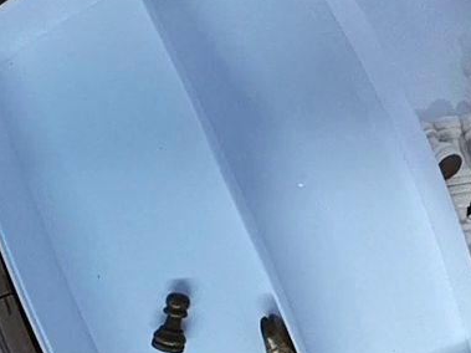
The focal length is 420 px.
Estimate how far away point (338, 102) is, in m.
0.18
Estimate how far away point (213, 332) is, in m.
0.20
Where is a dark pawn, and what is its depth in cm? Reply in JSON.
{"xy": [169, 337], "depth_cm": 18.9}
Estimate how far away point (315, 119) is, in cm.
18.5
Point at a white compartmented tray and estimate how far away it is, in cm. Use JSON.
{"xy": [185, 111], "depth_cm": 19.7}
